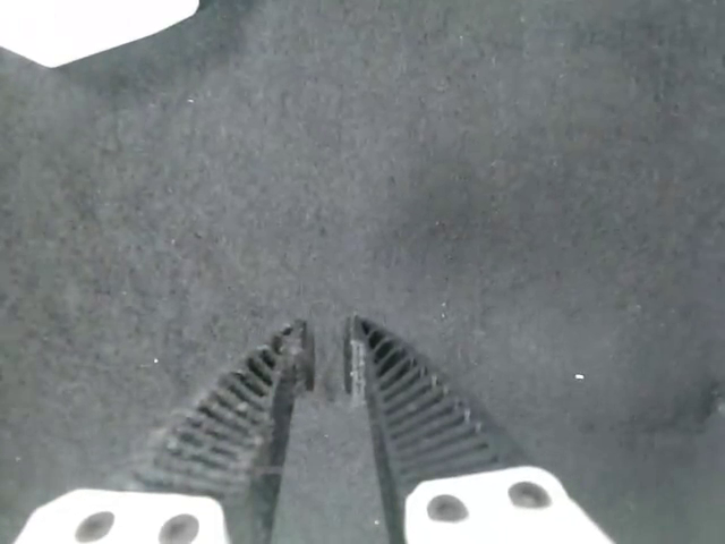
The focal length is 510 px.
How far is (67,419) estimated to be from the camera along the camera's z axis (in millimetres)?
171

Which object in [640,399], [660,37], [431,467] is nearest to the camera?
[431,467]

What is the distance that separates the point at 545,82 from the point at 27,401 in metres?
0.192

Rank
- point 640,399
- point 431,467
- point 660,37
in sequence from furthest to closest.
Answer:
point 640,399, point 660,37, point 431,467

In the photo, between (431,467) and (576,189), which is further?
(576,189)

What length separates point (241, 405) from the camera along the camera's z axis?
9.7cm

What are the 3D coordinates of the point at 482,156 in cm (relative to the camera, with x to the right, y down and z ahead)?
(3.8, -3.3, 15.6)

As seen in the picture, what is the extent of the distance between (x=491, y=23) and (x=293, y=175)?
72mm

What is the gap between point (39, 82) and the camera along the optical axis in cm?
15.0

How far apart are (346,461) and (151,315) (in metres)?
0.081

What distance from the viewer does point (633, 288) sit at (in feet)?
0.543

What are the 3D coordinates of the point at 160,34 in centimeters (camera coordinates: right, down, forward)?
(-5.6, -6.6, 14.8)

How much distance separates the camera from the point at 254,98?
0.152m

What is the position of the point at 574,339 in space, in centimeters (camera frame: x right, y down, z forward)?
(7.1, 2.4, 16.8)

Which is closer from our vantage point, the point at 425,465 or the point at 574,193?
the point at 425,465

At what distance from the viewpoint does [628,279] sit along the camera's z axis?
165 mm

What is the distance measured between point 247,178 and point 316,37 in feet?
0.149

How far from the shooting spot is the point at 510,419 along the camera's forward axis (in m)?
0.174

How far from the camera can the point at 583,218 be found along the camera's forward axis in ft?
0.527

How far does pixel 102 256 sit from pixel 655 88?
0.574 ft

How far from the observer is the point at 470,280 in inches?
6.46

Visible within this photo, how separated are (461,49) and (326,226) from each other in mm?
65
